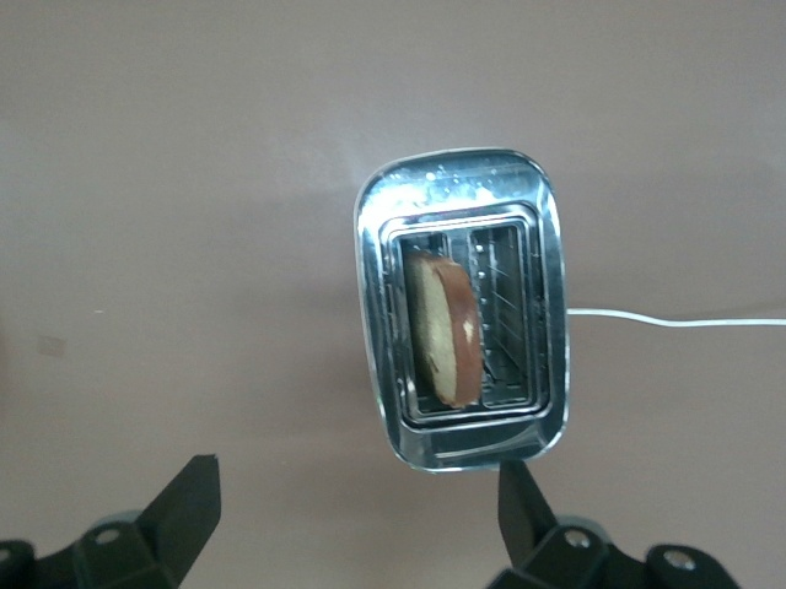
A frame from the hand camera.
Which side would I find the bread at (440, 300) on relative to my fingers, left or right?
right
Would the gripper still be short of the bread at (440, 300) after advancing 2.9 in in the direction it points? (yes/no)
yes
